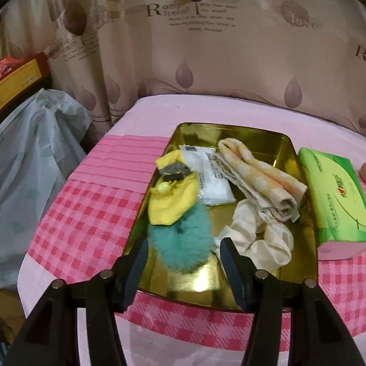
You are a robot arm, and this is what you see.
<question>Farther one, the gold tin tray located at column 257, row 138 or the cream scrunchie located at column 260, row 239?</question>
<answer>the gold tin tray</answer>
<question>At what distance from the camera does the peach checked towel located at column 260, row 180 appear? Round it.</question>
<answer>6 inches</answer>
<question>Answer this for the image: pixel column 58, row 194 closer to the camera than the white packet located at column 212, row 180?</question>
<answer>nope</answer>
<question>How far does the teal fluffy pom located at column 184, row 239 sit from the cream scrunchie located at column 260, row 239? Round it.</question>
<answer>3 inches</answer>
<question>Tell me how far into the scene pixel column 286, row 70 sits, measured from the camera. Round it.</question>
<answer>12 inches</answer>
